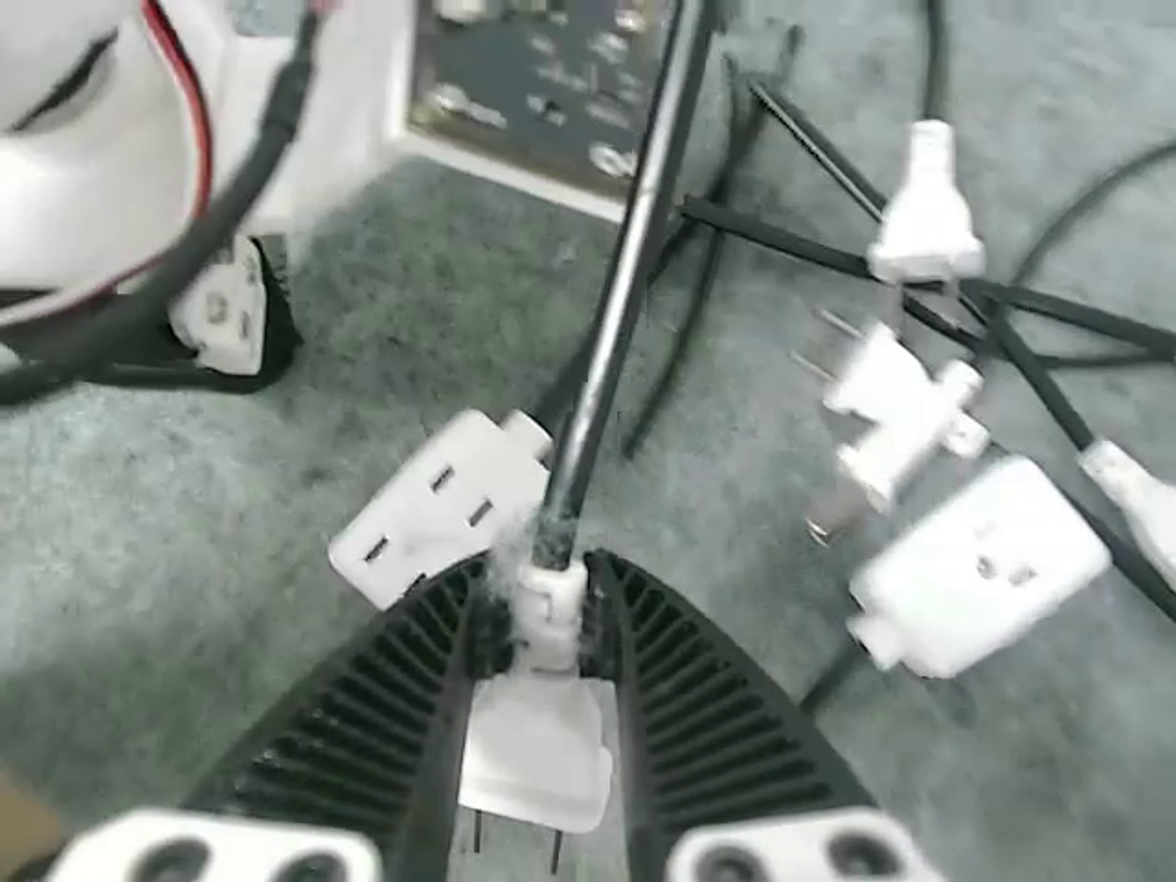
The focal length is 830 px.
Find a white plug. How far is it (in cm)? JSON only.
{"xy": [539, 737], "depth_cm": 12.7}
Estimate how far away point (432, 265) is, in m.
0.25
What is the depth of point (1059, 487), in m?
0.21
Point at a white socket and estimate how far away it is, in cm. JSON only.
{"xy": [438, 509], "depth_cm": 20.0}
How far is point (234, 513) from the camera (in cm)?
22.6
